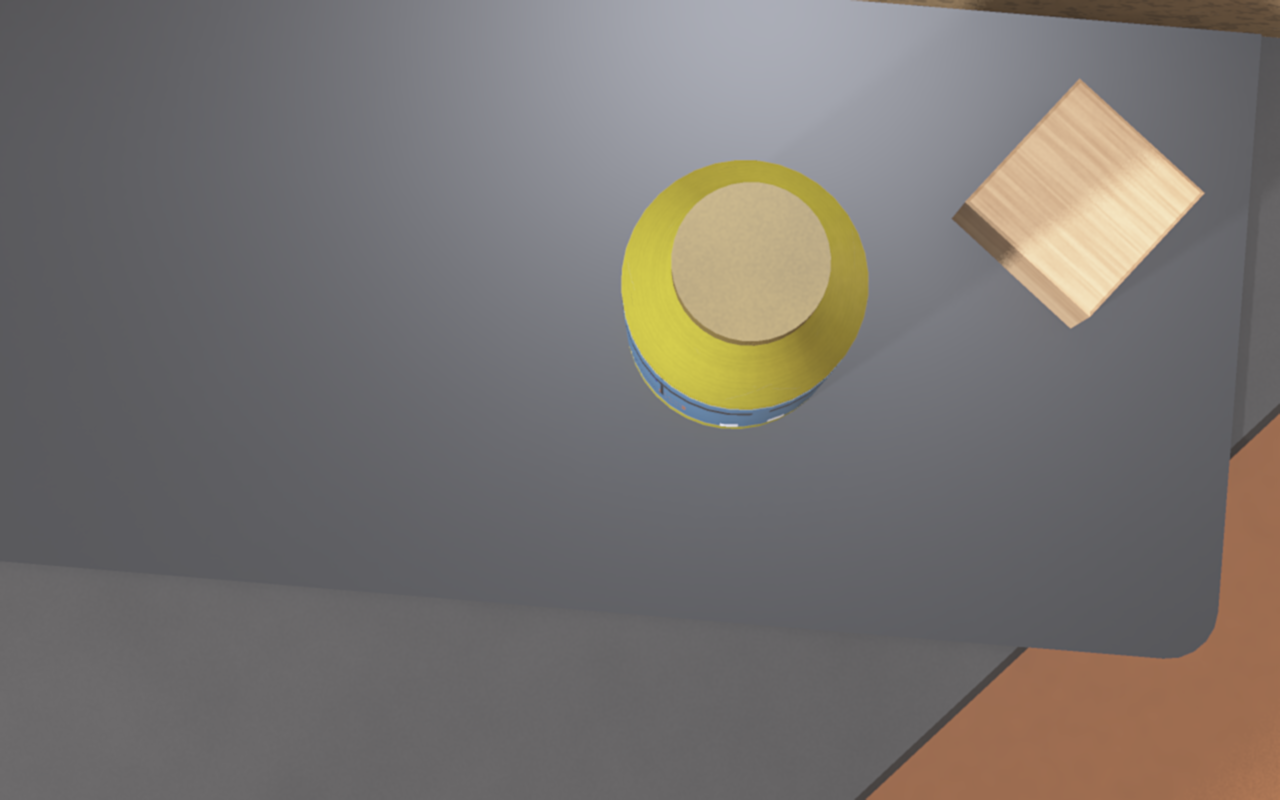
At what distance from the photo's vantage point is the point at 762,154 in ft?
2.626

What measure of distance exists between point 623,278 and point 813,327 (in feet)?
0.144

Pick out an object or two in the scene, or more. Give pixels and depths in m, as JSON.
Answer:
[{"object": "block", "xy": [1077, 205], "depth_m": 0.762}]

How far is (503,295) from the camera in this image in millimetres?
799

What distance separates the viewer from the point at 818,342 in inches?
26.63

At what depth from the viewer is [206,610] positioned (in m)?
0.799

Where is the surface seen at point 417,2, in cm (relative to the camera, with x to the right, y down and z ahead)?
(-5.2, -9.3, 80.3)

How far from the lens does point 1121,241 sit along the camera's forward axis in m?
0.761

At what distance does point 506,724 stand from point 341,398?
0.085 m

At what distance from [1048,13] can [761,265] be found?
0.593ft

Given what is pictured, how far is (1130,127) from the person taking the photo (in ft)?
2.503

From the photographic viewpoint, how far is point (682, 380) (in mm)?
687

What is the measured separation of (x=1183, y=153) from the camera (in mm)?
800

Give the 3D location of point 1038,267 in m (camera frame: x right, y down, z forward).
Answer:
(0.088, -0.029, 0.762)

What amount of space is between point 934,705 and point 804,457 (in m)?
0.065
